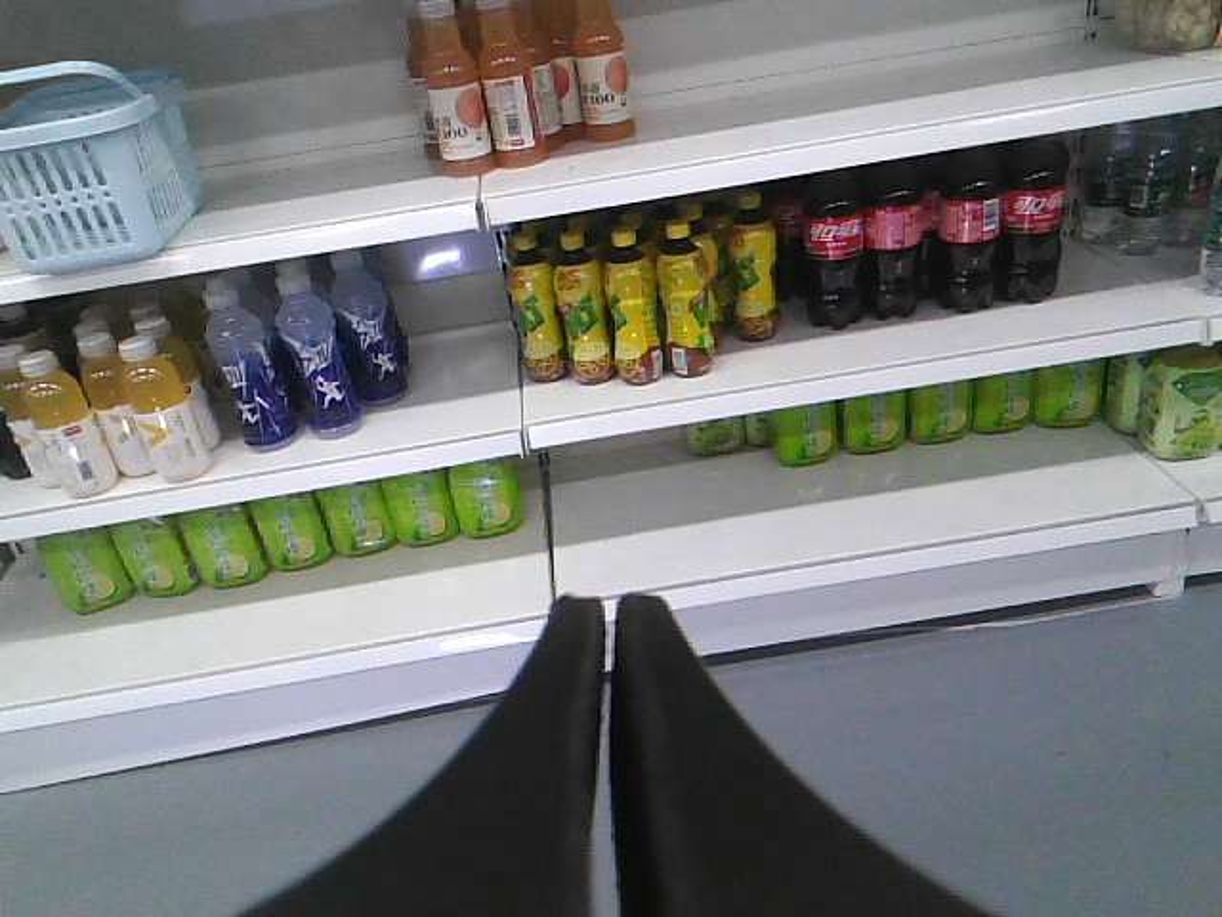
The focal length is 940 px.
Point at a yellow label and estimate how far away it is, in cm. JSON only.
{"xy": [753, 243], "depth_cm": 125.9}
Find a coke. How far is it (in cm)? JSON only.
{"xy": [1033, 201], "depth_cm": 123.7}
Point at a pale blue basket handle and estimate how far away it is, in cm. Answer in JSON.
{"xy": [69, 67], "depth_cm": 92.7}
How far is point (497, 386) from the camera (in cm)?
132.6
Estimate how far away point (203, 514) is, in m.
1.33
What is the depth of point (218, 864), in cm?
118.1
